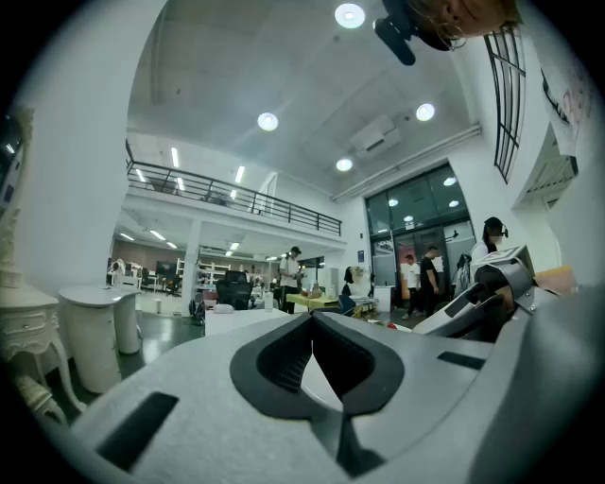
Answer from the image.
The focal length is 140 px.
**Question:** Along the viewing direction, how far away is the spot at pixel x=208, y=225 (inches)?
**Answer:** ~135.1 in

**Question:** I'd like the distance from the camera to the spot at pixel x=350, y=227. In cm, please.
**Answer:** ~607.7 cm

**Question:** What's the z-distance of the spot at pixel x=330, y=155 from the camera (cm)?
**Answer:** ~480.7 cm

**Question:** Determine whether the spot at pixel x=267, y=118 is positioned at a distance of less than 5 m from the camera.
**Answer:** Yes

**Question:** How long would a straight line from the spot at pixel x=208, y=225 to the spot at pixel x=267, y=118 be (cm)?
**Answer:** ~320.3 cm

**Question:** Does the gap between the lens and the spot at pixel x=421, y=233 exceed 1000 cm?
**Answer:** No

